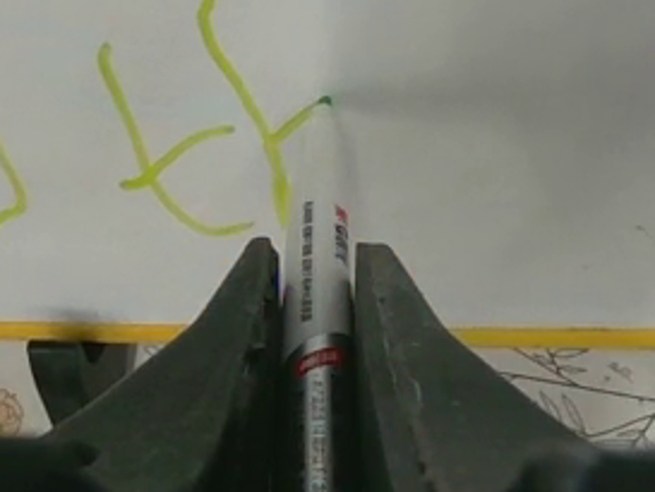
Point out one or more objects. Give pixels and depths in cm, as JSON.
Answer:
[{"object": "marker", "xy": [320, 334], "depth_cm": 11.8}]

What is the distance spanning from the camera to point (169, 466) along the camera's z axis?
7.4 cm

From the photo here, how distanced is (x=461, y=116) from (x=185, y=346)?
0.119 metres

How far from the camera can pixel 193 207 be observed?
0.767 feet

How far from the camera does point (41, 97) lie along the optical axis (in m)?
0.218

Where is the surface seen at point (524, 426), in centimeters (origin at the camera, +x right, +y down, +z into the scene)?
(1.6, 1.4, 8.5)

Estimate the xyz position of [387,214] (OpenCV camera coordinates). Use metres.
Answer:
(0.013, -0.007, 0.229)

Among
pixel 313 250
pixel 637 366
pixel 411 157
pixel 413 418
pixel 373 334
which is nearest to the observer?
pixel 413 418

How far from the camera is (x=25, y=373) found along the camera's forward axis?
0.949 ft

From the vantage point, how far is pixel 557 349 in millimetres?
269

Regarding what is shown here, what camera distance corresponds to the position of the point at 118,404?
0.291 ft

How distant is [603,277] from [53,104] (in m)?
0.126

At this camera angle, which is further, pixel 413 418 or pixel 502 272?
pixel 502 272

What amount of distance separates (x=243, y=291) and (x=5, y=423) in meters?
0.188

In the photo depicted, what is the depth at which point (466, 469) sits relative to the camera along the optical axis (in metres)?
0.074

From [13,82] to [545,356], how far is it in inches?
5.78

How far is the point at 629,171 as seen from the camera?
21.3cm

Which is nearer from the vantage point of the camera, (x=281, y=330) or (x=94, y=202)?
(x=281, y=330)
